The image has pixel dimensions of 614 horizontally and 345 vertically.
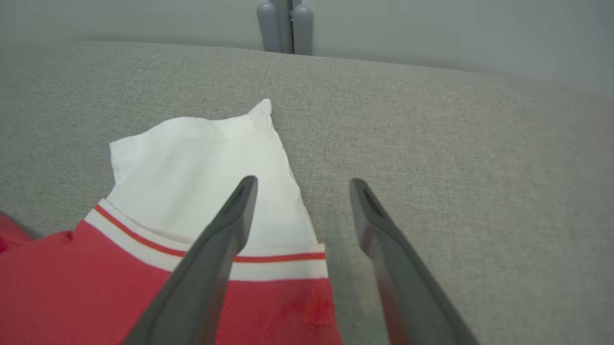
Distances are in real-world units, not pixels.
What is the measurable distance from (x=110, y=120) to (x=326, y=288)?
212 millimetres

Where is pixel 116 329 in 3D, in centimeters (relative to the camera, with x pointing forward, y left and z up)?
(11.5, 9.8, -8.4)

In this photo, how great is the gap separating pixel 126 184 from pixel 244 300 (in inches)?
4.16

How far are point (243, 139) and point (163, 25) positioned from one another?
19.96 inches

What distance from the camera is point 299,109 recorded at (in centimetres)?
19.4

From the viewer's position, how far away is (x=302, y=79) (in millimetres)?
214

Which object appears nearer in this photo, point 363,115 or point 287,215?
point 287,215

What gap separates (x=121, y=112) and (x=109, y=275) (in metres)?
0.134

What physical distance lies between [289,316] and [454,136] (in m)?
0.175

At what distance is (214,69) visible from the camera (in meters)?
0.222

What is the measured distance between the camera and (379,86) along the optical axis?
0.211 meters

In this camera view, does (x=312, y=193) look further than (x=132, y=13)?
No

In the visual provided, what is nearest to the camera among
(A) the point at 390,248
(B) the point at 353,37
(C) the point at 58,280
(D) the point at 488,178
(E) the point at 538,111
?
(A) the point at 390,248

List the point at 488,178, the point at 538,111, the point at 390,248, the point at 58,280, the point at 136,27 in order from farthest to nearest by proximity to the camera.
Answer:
the point at 136,27 → the point at 538,111 → the point at 488,178 → the point at 58,280 → the point at 390,248

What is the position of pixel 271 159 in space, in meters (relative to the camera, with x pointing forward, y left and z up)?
(0.166, 0.024, 0.007)

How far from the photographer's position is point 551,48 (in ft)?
1.332

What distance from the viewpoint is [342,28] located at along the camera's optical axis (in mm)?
456

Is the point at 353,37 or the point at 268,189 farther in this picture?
the point at 353,37

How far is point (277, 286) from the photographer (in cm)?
12.9

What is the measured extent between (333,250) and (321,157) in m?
0.066

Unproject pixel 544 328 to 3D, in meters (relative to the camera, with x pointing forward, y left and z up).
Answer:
(0.132, -0.144, -0.097)

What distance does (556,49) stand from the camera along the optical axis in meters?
0.406

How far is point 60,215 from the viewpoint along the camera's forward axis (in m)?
0.154
